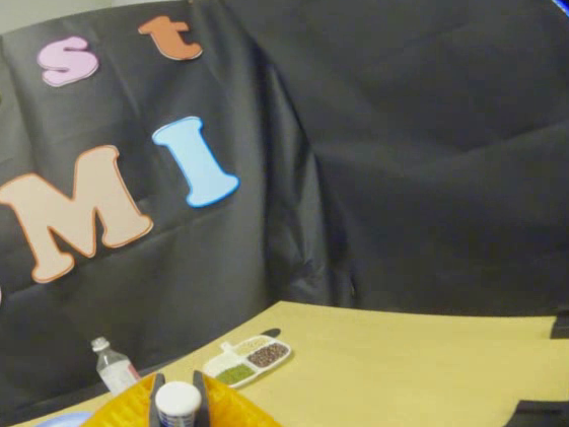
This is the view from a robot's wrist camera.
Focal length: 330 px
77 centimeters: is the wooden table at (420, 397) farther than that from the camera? no
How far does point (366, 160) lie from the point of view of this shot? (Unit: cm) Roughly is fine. 108 centimeters
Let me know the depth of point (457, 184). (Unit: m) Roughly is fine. 0.89 meters
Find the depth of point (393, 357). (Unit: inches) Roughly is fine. 18 inches
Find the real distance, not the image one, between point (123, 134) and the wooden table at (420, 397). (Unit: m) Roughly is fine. 1.02 meters
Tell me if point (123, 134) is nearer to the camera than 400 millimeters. no
